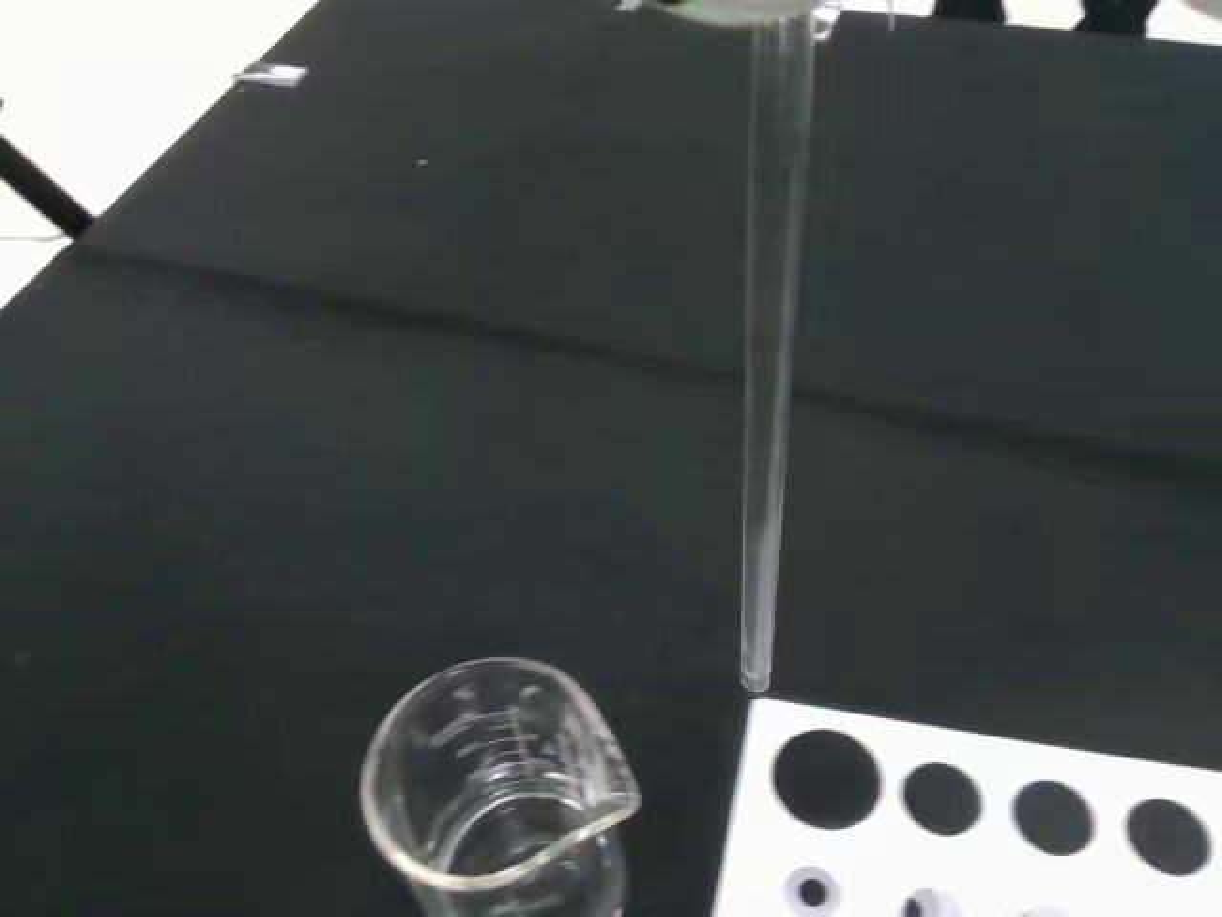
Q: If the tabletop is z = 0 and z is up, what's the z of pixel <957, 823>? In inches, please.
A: 3.2 in.
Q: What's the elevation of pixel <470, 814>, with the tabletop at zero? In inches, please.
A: 1.2 in.
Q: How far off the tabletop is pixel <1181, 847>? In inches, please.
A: 3.2 in.
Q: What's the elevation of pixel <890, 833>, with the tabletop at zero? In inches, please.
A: 3.4 in.
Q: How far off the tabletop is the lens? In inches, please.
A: 15.5 in.
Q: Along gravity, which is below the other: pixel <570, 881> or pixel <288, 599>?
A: Pixel <288, 599>.
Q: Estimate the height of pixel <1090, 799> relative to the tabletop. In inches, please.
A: 3.3 in.
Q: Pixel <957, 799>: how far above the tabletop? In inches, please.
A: 3.2 in.
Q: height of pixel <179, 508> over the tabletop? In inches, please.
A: 0.0 in.
